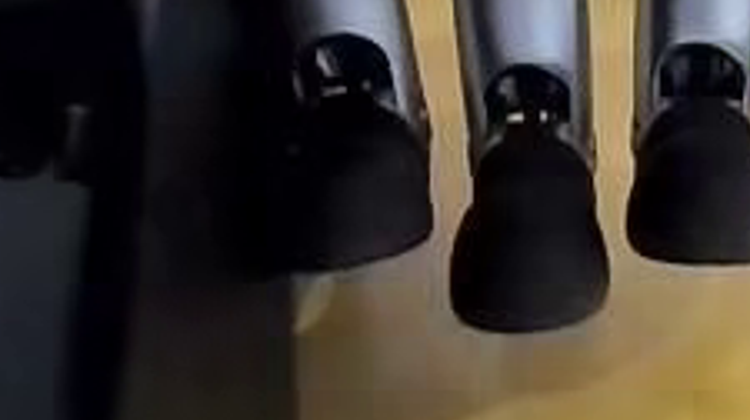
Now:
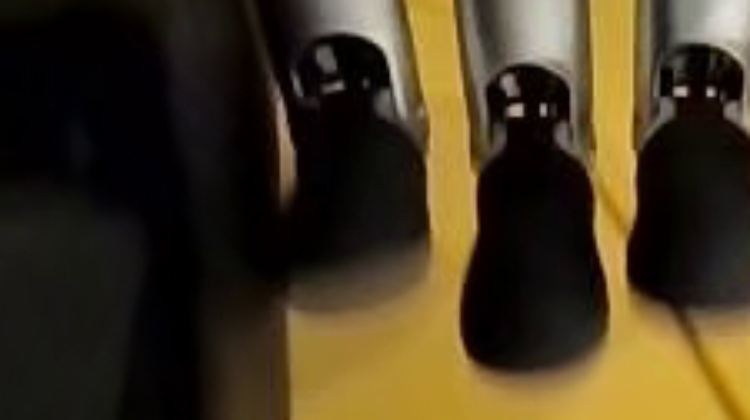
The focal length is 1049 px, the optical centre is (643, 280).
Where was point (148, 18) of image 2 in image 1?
on the gripper
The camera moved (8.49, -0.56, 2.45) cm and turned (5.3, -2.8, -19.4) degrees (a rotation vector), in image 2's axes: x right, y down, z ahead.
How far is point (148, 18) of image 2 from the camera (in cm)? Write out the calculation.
Match in image 1: it moves with the camera, so can't triangulate
Estimated depth ≈ 6.9 cm
